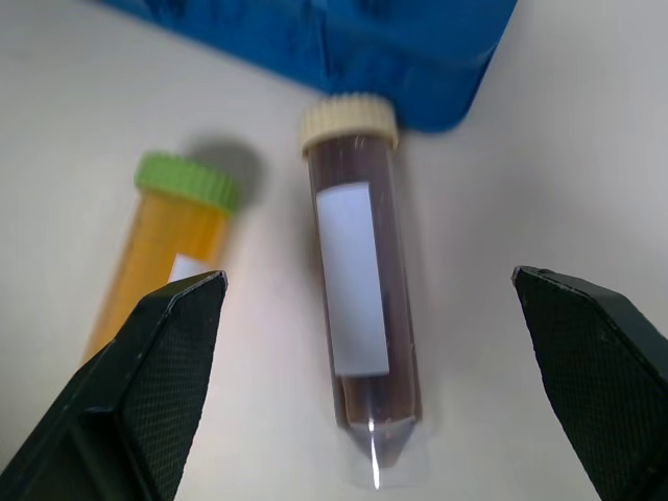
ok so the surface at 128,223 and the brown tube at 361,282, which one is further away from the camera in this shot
The surface at 128,223 is further away.
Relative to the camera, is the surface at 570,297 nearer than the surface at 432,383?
yep
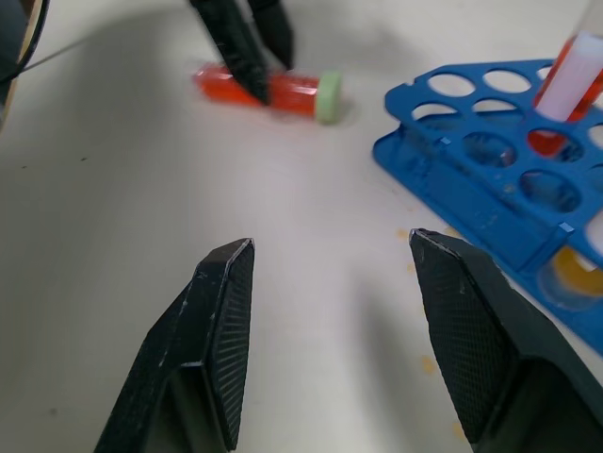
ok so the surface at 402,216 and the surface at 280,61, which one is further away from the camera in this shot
The surface at 280,61 is further away.
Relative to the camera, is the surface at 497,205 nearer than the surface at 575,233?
nope
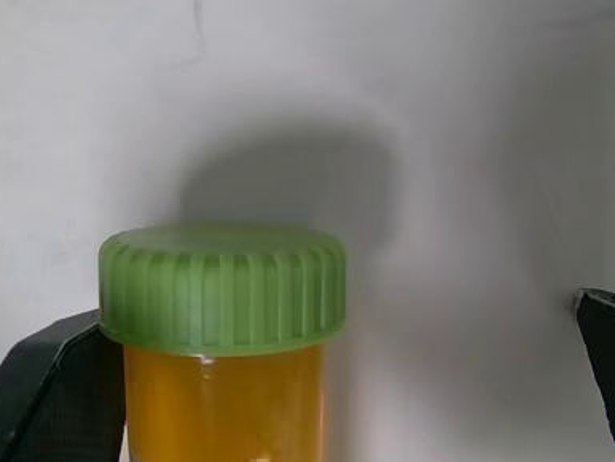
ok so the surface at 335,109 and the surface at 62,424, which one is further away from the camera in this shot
The surface at 335,109 is further away.
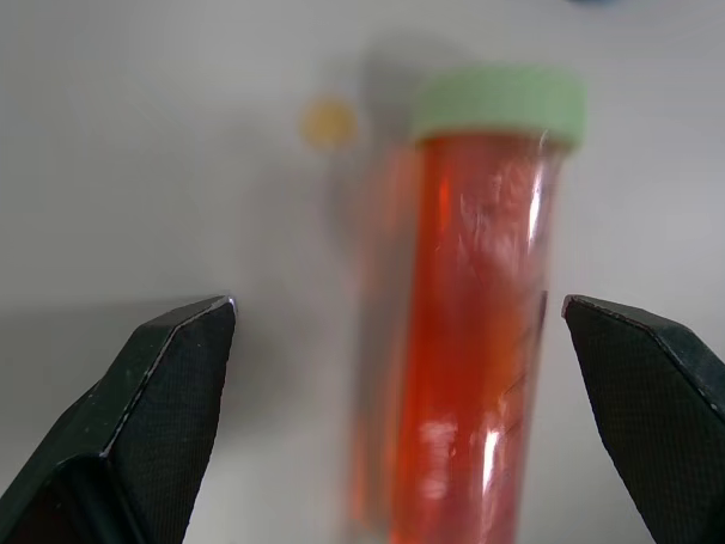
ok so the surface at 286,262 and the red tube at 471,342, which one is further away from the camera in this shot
The surface at 286,262 is further away.
